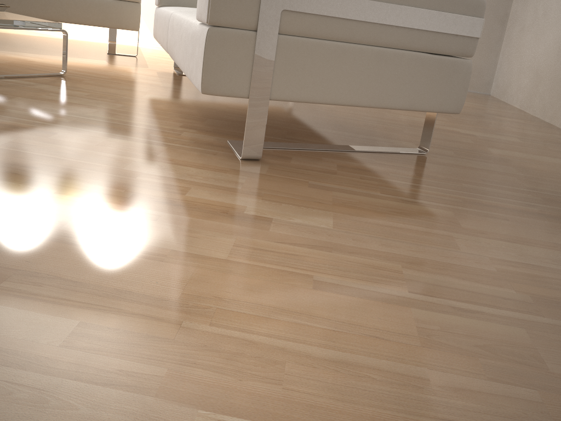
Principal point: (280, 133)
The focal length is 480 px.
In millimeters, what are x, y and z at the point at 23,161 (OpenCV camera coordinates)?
(-623, 69, 1165)

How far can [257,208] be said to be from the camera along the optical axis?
1.09 meters

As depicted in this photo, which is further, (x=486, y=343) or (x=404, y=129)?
(x=404, y=129)

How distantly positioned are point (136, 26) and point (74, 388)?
2.95 metres

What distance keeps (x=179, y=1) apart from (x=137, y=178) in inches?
71.3

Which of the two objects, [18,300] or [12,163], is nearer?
[18,300]

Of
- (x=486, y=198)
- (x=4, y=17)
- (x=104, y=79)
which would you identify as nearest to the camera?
(x=486, y=198)

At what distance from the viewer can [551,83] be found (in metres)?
3.07

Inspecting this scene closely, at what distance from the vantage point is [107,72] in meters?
2.58

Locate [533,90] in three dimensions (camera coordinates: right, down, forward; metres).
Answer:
(1.75, -0.30, 3.32)

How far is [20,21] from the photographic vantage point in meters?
2.08

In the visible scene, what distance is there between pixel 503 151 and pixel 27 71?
2205 mm

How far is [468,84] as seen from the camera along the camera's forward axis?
1.59 m

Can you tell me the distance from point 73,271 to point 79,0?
8.91 feet

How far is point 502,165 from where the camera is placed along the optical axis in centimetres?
178

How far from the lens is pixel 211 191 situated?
45.2 inches

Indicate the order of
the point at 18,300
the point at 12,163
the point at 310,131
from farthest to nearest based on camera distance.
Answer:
the point at 310,131 → the point at 12,163 → the point at 18,300

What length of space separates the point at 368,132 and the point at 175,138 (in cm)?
85

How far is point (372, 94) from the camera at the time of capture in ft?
4.88

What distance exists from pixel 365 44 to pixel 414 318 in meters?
0.89

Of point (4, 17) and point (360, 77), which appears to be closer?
point (360, 77)

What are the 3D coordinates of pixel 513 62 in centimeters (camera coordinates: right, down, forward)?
(183, -56, 376)

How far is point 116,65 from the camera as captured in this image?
9.42ft
